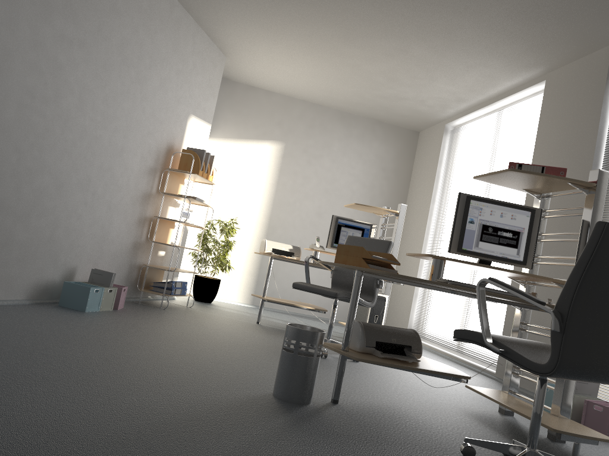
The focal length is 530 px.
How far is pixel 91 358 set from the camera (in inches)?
106

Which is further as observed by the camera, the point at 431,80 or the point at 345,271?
the point at 431,80

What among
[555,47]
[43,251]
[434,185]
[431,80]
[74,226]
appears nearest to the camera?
[43,251]

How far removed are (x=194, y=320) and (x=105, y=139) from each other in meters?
1.77

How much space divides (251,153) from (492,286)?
3.65 m

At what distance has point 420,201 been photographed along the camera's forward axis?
24.1ft

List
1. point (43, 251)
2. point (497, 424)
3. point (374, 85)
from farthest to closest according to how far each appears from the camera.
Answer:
point (374, 85) > point (43, 251) > point (497, 424)

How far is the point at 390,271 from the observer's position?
2927mm

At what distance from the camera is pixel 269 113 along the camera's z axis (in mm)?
7354

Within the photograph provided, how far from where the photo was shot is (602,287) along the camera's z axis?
6.40ft

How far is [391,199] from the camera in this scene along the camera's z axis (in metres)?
7.74

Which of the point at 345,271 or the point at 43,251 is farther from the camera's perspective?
the point at 345,271

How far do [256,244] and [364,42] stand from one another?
10.4 ft

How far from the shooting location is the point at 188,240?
23.1ft

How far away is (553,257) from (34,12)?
3.75 meters

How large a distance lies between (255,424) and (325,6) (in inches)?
149

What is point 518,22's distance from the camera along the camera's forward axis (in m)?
4.34

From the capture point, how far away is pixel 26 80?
3.57 m

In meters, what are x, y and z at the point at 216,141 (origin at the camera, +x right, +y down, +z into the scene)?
(-1.19, -1.18, 7.17)

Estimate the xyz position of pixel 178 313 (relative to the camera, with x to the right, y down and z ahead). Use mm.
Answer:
(-1204, 822, 5048)

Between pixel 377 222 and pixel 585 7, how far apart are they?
165 inches

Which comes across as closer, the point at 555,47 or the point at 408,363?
the point at 408,363

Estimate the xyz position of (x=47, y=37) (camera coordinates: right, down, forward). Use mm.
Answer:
(-1791, -1331, 3682)
